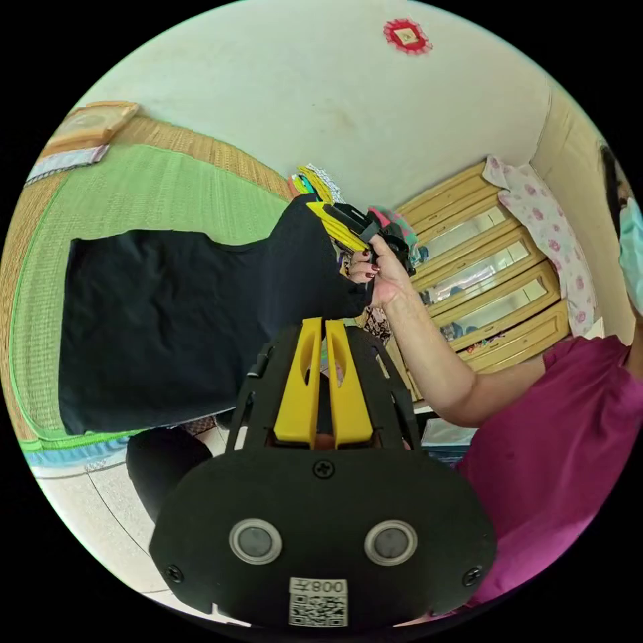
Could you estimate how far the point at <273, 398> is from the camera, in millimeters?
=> Looks like 73 mm.
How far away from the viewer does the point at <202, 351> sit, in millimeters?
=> The camera is 296 mm from the point at <202, 351>.
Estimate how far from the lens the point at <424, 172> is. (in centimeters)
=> Close to 127.3 cm.
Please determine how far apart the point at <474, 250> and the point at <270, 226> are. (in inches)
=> About 73.7 in, straight-line.
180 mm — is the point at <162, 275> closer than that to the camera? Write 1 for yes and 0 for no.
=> 0
